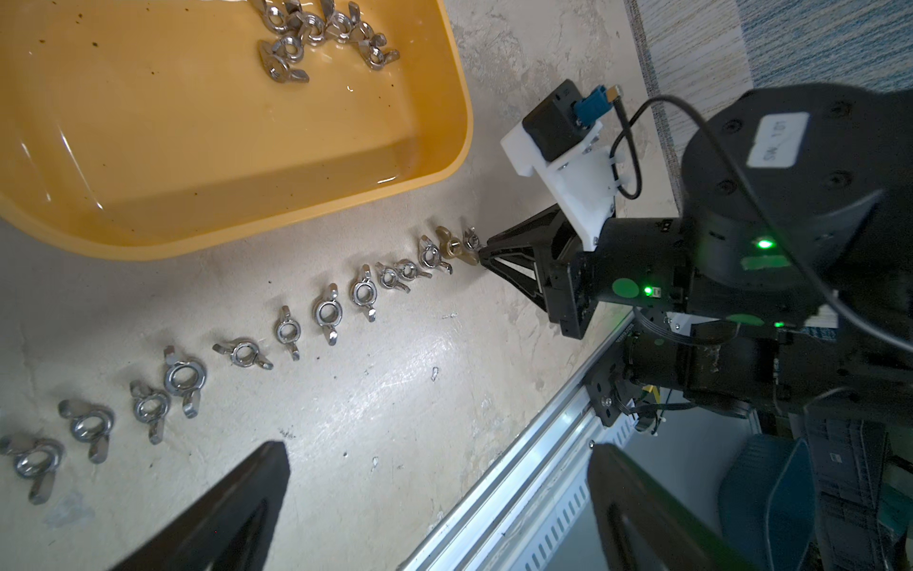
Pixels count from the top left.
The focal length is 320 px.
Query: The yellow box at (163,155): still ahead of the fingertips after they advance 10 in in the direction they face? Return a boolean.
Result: False
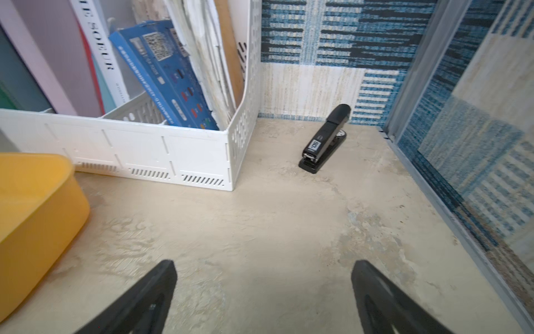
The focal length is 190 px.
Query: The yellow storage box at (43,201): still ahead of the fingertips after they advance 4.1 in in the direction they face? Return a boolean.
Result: False
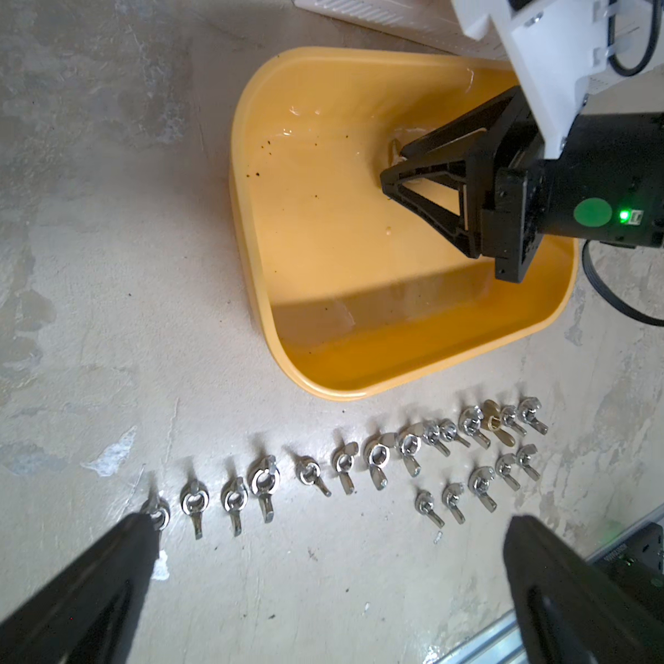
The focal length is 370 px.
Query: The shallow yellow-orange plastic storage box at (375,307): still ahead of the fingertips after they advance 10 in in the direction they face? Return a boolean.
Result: False
